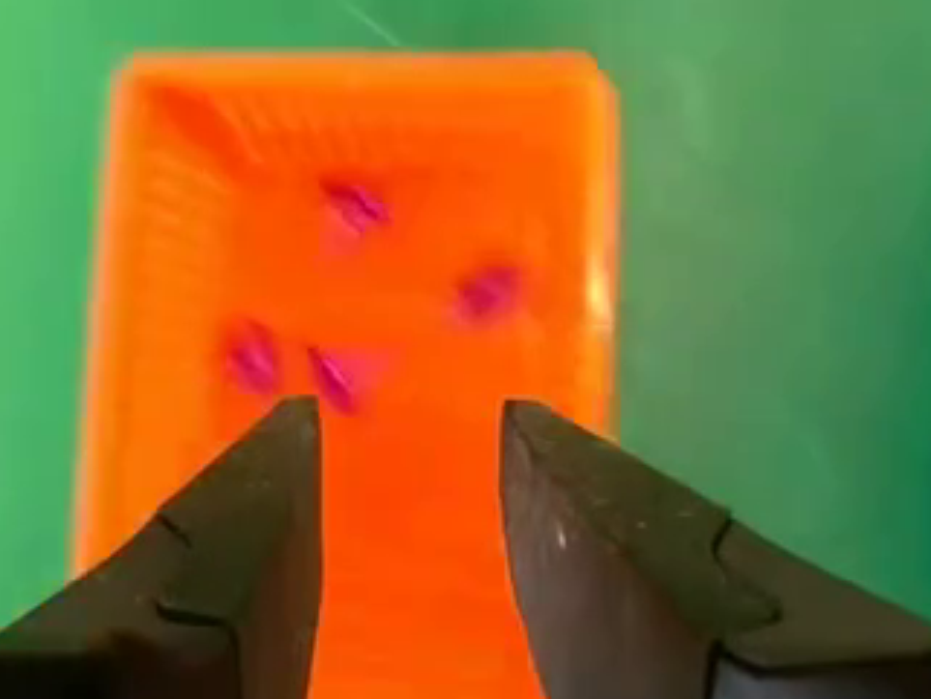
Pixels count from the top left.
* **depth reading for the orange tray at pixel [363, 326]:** 10.2 inches
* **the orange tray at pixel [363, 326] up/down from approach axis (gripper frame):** 1.8 inches down
